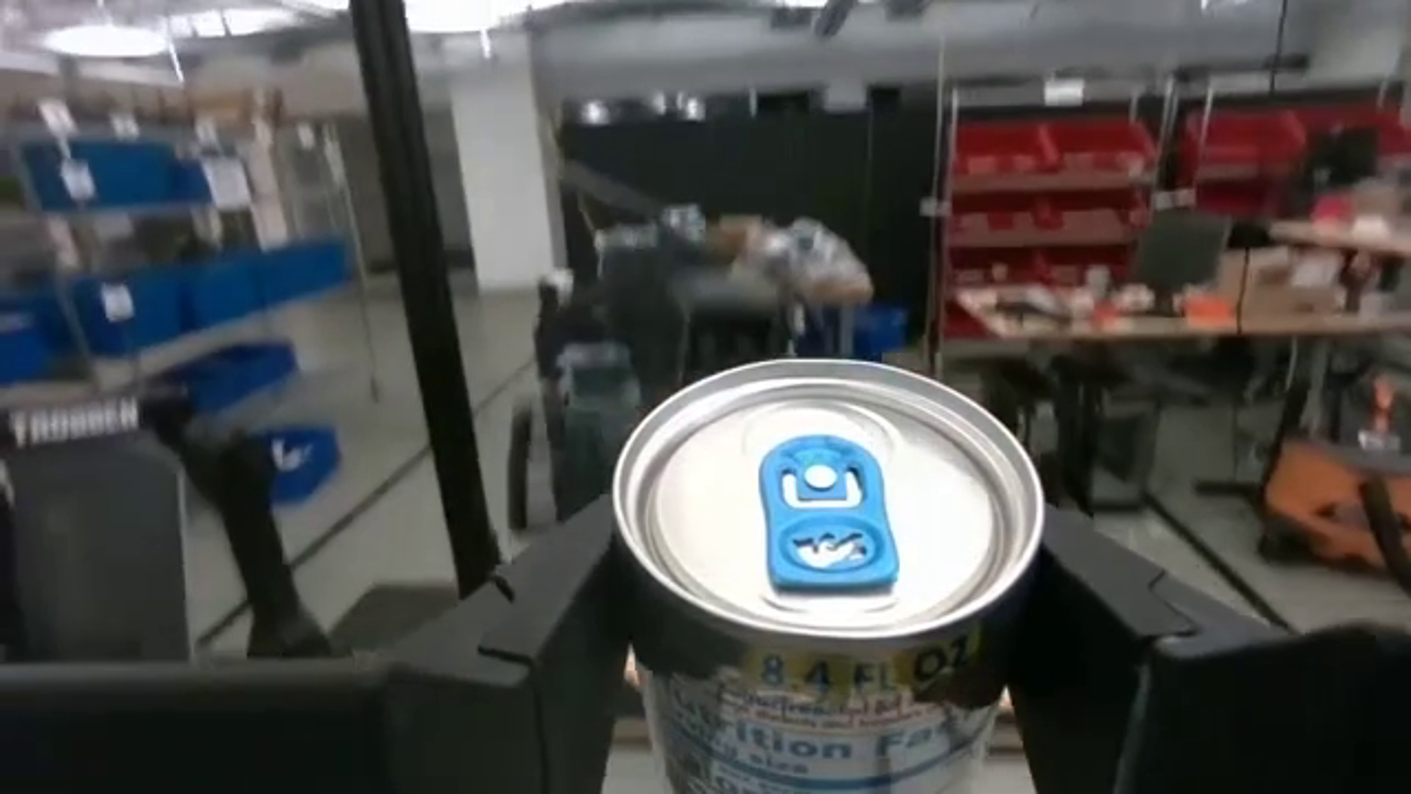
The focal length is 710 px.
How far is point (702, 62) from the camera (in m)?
4.941
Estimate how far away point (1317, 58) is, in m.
4.243
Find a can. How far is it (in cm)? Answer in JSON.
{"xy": [830, 497], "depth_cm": 9.4}
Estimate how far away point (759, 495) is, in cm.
9.7
